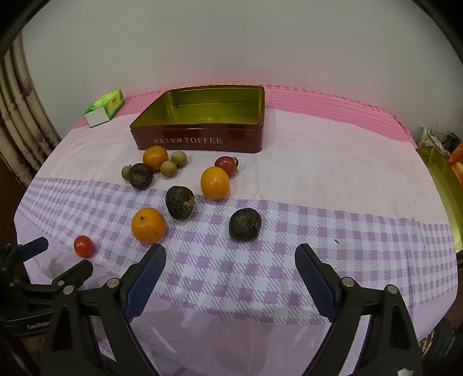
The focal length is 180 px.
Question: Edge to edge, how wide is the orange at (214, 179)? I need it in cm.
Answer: 3.4 cm

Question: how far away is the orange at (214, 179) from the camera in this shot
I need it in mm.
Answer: 205 mm

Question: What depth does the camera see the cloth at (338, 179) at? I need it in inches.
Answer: 9.0 in

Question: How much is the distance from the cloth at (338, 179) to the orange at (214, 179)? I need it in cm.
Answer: 18.0 cm

